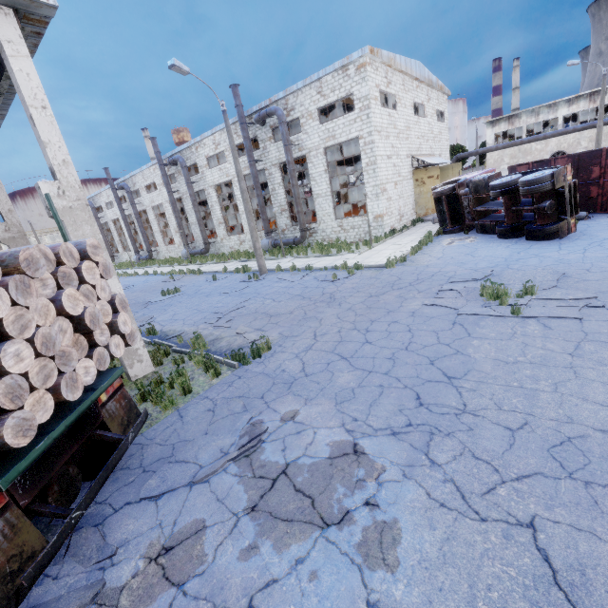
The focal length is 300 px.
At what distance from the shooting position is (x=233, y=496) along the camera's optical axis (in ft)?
13.1

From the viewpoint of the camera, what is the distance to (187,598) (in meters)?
2.99

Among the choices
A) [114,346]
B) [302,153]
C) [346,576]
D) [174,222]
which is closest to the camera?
[346,576]

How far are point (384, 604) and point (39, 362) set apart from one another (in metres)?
4.03

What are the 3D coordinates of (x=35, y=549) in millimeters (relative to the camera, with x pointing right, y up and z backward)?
(-2716, -2485, -3076)

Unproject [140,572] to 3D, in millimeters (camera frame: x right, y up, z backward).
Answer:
(-1789, -2929, -3318)

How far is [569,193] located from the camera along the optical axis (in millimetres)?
12102

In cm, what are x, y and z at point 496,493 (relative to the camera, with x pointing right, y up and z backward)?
(213, -210, -337)

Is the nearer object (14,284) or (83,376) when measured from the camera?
(14,284)

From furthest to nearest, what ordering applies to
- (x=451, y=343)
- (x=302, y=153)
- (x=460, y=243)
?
(x=302, y=153)
(x=460, y=243)
(x=451, y=343)

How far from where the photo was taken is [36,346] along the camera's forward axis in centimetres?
311

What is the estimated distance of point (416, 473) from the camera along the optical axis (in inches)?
149

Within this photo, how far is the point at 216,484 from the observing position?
424cm

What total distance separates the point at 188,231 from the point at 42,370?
231 feet

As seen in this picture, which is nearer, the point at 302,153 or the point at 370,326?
the point at 370,326

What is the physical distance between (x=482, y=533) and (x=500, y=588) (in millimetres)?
457

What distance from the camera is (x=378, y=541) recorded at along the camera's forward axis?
3139 millimetres

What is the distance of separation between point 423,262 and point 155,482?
488 inches

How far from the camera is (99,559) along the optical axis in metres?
3.51

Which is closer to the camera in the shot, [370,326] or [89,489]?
[89,489]

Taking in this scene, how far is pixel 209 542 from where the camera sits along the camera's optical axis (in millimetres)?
3475

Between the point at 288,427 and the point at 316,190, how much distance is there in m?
21.5

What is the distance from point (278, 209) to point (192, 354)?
2104 centimetres
